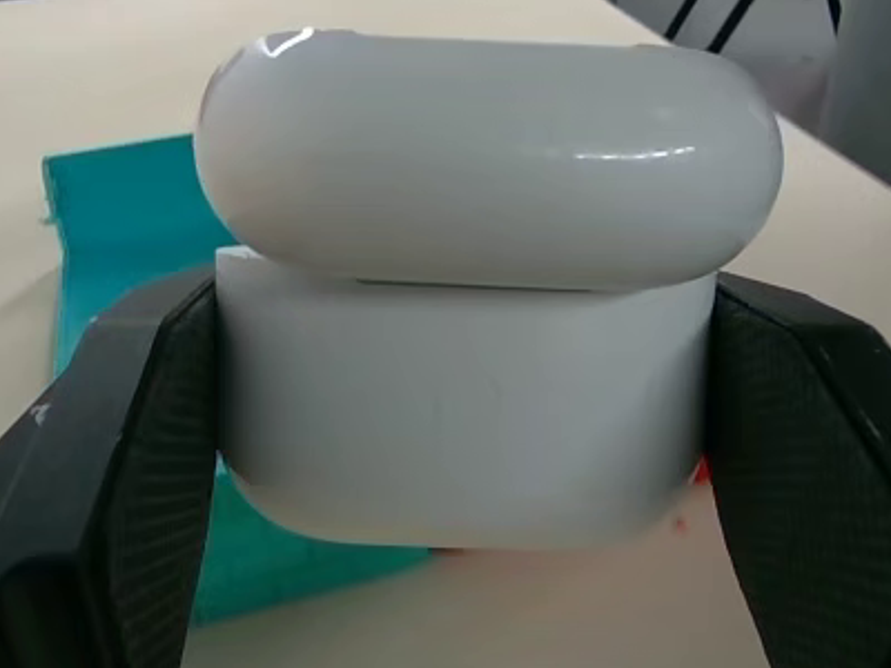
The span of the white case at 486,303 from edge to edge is 5.0 cm.
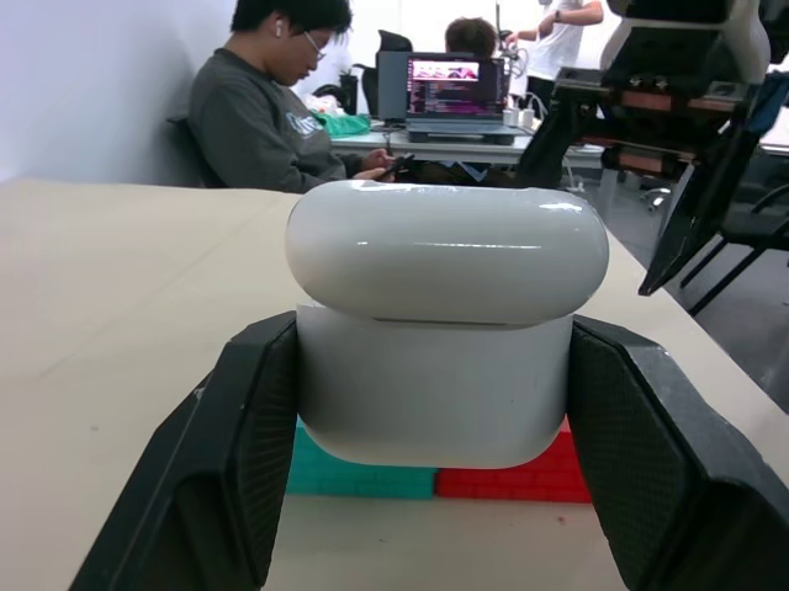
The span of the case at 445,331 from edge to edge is 5.0 cm.
